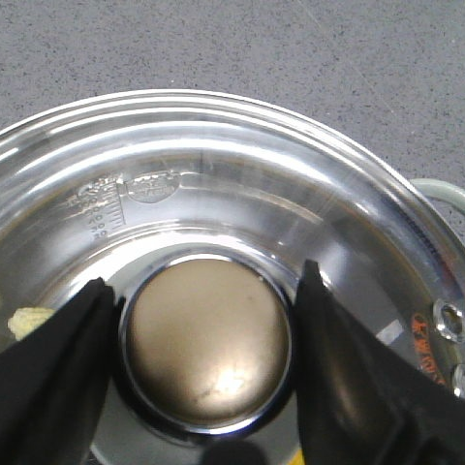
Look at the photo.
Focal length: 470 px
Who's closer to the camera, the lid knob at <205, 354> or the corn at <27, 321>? lid knob
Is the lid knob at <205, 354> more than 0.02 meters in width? Yes
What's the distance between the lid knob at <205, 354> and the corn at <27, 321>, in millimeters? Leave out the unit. 142
